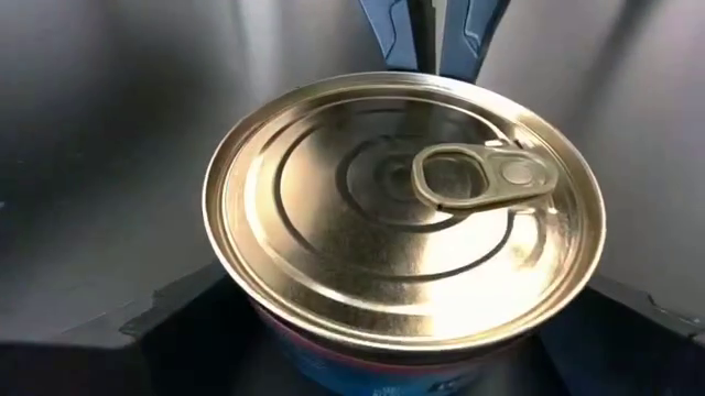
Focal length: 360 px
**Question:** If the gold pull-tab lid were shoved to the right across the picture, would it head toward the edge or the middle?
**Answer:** The edge

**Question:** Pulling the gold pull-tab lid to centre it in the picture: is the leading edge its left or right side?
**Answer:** Left

